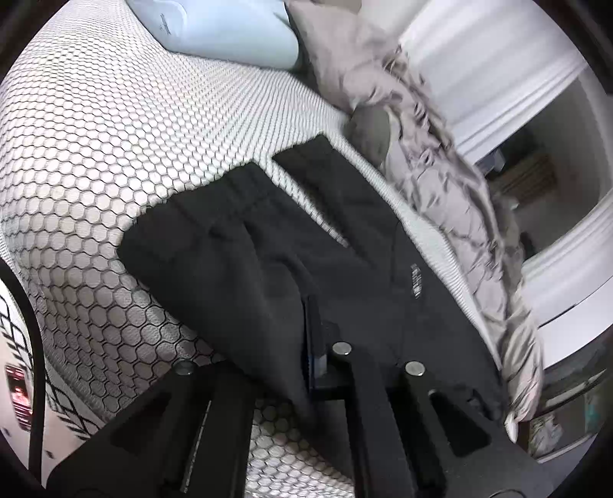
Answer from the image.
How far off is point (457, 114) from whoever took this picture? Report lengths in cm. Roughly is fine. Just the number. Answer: 121
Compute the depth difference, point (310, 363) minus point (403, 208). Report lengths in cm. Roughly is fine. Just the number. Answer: -43
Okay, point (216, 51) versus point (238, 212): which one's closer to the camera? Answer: point (238, 212)
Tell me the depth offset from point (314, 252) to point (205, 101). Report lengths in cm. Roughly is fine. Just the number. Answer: 3
